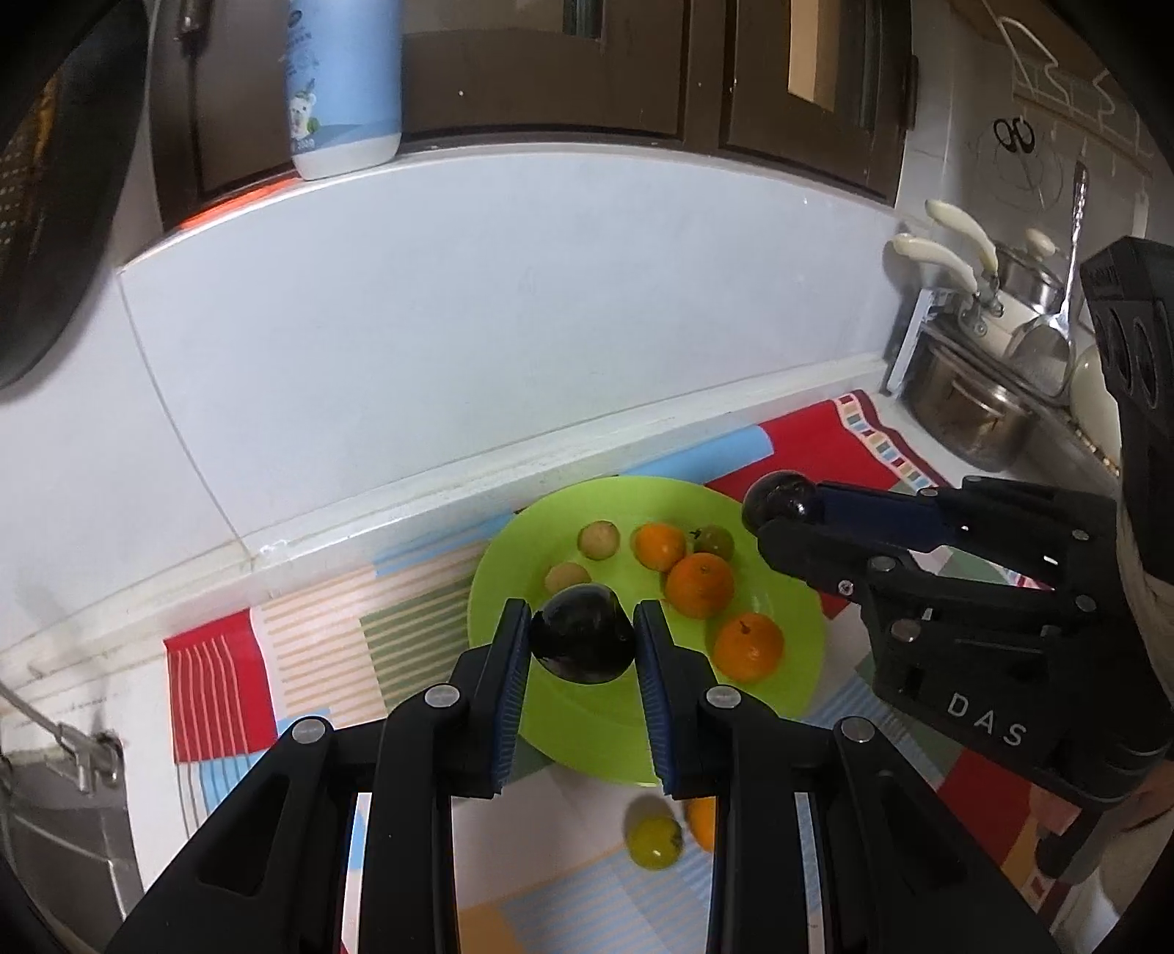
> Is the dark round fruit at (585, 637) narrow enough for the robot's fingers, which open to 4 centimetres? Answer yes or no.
yes
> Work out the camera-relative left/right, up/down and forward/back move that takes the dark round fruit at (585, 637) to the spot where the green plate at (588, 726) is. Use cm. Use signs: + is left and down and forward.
-0.3, 8.4, 10.6
